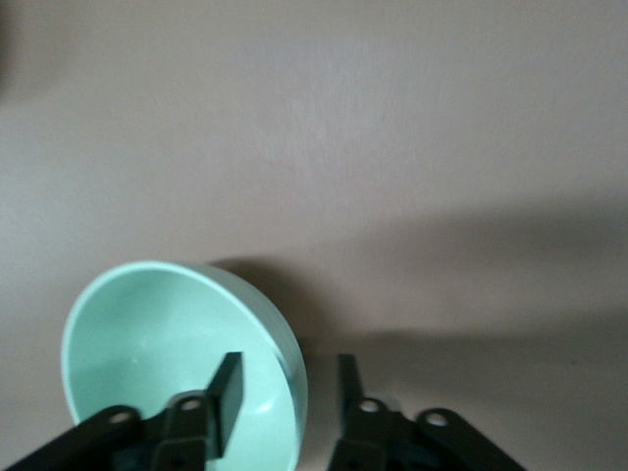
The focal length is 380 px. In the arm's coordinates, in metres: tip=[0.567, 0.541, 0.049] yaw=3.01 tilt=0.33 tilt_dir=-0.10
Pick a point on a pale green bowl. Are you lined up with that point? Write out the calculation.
Pale green bowl: pixel (151, 329)
Going straight down, the gripper lands at: (291, 375)
Gap right in the image: about -0.096 m
Gap up in the image: about 0.002 m
Image right, in the arm's axes = (cos(yaw), sin(yaw)) = (cos(3.01), sin(3.01)) = (-0.991, 0.131)
Image up, in the arm's axes = (-sin(yaw), cos(yaw)) = (-0.131, -0.991)
Move = gap right * image right + gap up * image up = -0.096 * (-0.991, 0.131) + 0.002 * (-0.131, -0.991) = (0.095, -0.015) m
New position = tip + move = (0.567, 0.541) + (0.095, -0.015) = (0.662, 0.526) m
Distance to move = sqrt(0.095^2 + (-0.015)^2) = 0.096 m
Lined up (within 0.02 m)? 0.096 >= 0.02, so no
